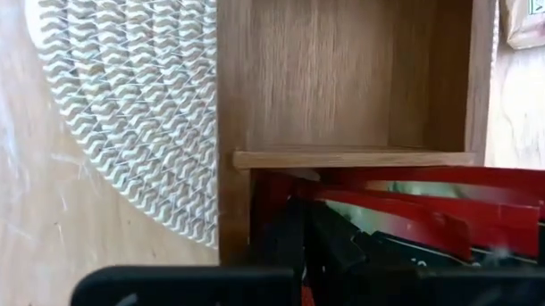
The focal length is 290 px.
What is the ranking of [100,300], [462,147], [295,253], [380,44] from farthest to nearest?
[380,44] → [462,147] → [295,253] → [100,300]

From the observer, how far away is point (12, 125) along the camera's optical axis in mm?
105

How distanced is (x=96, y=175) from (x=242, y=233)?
0.069 m

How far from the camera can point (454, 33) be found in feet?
0.359

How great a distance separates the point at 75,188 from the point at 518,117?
22.1 centimetres

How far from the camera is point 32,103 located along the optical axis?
0.105 metres

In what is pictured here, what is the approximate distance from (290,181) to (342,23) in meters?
0.070

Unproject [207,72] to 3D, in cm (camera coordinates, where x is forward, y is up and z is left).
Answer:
(11.8, 3.3, 2.6)

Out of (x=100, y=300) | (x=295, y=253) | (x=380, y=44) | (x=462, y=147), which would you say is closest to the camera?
(x=100, y=300)

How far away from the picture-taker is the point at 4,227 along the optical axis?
10.7 centimetres

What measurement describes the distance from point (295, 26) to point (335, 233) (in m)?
0.083

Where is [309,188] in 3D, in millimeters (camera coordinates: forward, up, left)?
(96, -12, -12)

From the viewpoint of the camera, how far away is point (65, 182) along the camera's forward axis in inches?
4.34

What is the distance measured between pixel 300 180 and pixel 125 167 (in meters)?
0.070

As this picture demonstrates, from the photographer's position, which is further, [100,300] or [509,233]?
[509,233]

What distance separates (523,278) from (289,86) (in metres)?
0.095

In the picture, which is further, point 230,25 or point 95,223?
point 95,223

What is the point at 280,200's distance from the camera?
0.098 metres

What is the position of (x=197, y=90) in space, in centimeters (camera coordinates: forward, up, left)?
(11.8, 2.5, 3.0)

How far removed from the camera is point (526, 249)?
0.227ft

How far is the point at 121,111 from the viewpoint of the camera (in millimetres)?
112

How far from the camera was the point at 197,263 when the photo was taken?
12.4 cm

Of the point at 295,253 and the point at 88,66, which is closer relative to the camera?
the point at 295,253
